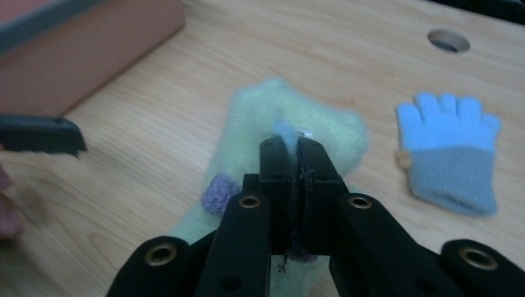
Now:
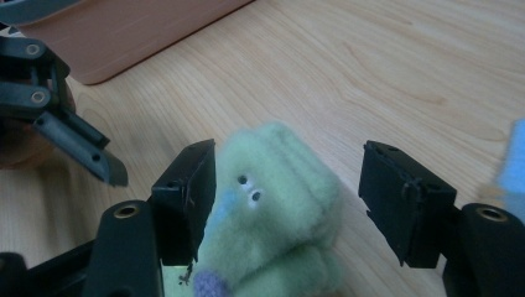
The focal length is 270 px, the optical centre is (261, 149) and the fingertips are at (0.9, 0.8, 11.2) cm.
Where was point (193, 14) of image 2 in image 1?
[120, 54]
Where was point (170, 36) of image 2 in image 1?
[97, 79]
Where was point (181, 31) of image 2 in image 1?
[108, 73]
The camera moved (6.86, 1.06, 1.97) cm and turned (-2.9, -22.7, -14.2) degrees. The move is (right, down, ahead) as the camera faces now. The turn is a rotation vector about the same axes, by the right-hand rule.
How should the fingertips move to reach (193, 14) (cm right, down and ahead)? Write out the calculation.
Match in image 1: (120, 54)
Lens distortion: small
With the camera's turn undone = (120, 54) rotated by (2.9, 22.7, 14.2) degrees = (262, 32)
Shift in x = 262 − 193 = 69 px
Pixels from centre = 262 − 261 = 1 px
Depth = (focal length × move right − pixels from centre × move ahead) / shift = (270 × 6.86 − 1 × 1.97) / 69 = (1852.2 − 1.97) / 69 = 1850.23 / 69 = 26.8 cm
Right of the camera = (x − centre x) × depth / focal length = (193 − 261) × 26.8 / 270 = -6.7 cm
Down from the camera = (y − centre y) × depth / focal length = (14 − 149) × 26.8 / 270 = -13.4 cm
From the fingertips = (right, down, depth) − fingertips = (-6.7, -13.4, 26.8) − (0.9, 0.8, 11.2) = (-7.6, -14.2, 15.6) cm
Between the fingers? no
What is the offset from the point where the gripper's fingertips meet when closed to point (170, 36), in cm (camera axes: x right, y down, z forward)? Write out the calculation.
Match in image 1: (97, 79)
Lens distortion: small
With the camera's turn undone = (97, 79) rotated by (2.9, 22.7, 14.2) degrees = (238, 52)
Shift in x = 238 − 170 = 68 px
Pixels from centre = 238 − 261 = -23 px
Depth = (focal length × move right − pixels from centre × move ahead) / shift = (270 × 6.86 − (-23) × 1.97) / 68 = (1852.2 − (-45.31)) / 68 = 1897.51 / 68 = 27.9 cm
Right of the camera ≈ -9.5 cm
Down from the camera ≈ -11.8 cm
From the fingertips = (right, down, depth) − fingertips = (-9.5, -11.8, 27.9) − (0.9, 0.8, 11.2) = (-10.4, -12.6, 16.7) cm
Between the fingers? no
